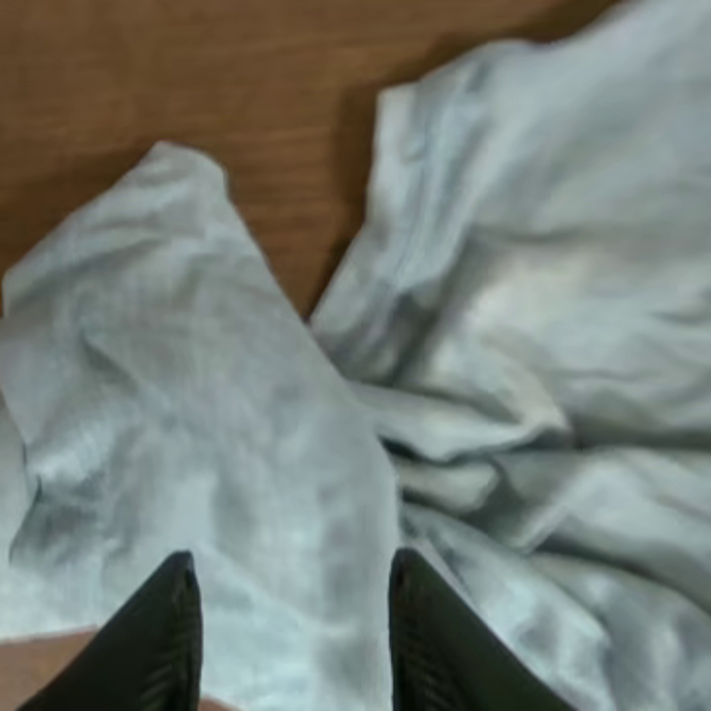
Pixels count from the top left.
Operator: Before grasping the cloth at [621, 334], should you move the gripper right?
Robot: Yes.
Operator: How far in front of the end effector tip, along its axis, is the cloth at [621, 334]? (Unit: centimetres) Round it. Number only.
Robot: 11
